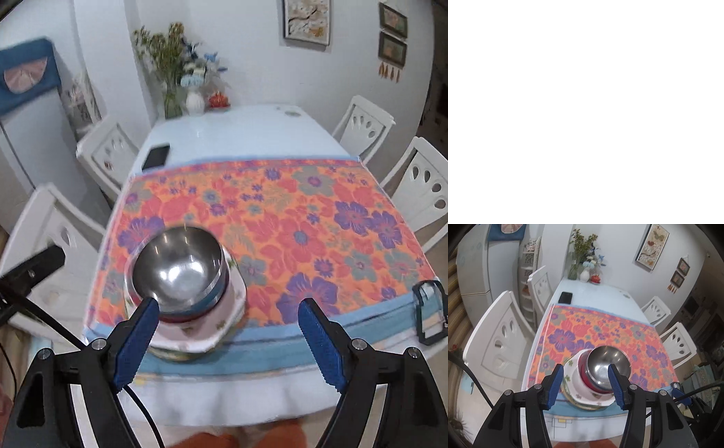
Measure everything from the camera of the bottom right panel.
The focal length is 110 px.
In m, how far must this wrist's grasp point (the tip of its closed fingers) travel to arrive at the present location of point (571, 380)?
0.177

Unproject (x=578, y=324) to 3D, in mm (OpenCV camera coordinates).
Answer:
(-32, -70, 504)

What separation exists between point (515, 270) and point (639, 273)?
139.1cm

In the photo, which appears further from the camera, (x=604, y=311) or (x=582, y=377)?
(x=604, y=311)

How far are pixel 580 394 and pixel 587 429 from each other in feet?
0.414

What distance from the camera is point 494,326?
0.250 metres

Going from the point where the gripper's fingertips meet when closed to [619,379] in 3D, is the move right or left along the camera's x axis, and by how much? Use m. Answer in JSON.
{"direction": "right", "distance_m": 0.032}

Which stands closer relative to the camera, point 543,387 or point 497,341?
point 543,387

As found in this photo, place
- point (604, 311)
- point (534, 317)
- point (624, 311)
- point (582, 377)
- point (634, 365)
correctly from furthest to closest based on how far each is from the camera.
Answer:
1. point (534, 317)
2. point (624, 311)
3. point (604, 311)
4. point (634, 365)
5. point (582, 377)

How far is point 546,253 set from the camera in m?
0.646

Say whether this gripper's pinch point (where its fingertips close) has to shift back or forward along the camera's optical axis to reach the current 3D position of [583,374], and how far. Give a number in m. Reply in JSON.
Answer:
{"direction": "forward", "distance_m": 0.111}

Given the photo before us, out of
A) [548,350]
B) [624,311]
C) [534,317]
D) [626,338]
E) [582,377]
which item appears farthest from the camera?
[534,317]

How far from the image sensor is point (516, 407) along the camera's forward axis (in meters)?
0.059

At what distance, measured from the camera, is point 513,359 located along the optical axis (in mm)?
353

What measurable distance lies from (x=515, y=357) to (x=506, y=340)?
0.276 ft

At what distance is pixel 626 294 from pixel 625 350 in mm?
874

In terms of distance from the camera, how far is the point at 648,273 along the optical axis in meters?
0.915

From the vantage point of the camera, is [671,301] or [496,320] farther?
[671,301]

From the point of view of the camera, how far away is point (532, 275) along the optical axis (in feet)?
1.479

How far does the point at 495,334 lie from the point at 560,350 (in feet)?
0.817

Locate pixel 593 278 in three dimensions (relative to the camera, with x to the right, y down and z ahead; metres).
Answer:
(0.087, -0.608, 0.950)

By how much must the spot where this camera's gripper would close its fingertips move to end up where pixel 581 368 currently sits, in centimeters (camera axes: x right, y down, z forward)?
(-1.0, 3.8, 12.6)

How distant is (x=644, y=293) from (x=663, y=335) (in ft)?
2.101

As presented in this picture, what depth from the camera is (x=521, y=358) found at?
1.351 ft

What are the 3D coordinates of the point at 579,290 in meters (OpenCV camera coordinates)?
(-0.046, -0.387, 0.791)

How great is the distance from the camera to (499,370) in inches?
10.16

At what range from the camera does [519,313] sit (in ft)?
1.381
